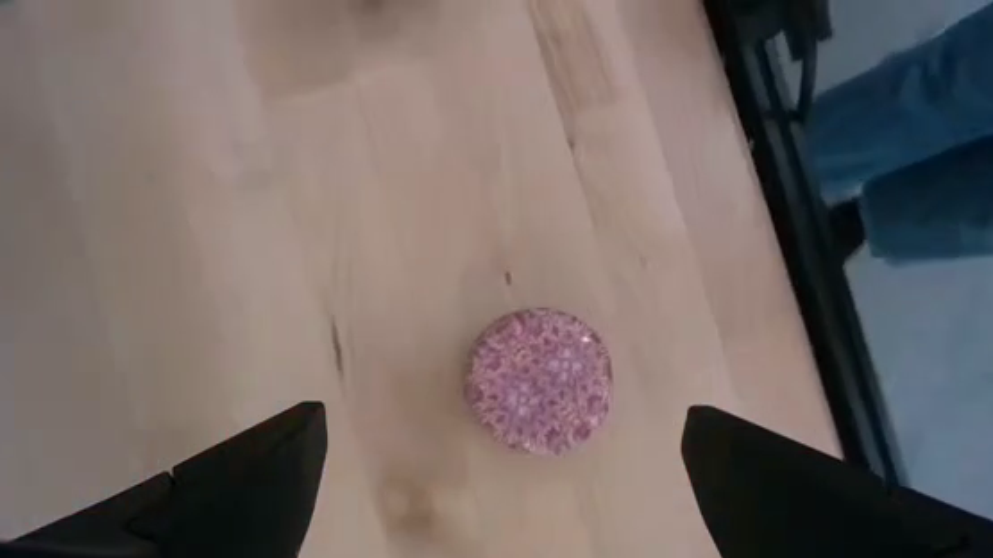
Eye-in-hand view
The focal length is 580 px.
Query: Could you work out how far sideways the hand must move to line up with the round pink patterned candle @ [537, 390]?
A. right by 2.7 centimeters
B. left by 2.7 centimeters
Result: A. right by 2.7 centimeters
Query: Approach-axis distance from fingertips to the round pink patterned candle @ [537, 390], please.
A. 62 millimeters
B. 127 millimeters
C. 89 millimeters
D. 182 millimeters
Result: B. 127 millimeters
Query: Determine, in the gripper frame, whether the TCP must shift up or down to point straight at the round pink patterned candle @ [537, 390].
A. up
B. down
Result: B. down
